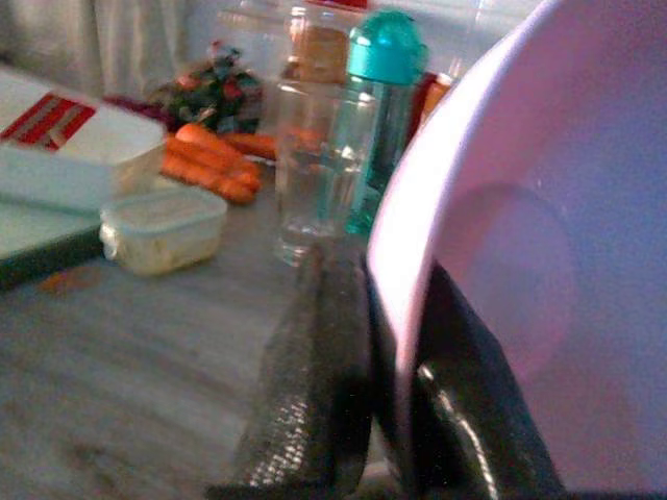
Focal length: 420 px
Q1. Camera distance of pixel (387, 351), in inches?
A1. 2.5 in

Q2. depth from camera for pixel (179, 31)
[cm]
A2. 78.3 cm

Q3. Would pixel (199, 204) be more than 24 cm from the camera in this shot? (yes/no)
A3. yes

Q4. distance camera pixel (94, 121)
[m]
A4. 0.368 m

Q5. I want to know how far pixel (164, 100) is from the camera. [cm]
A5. 65.8 cm

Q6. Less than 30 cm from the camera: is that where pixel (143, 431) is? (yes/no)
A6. yes

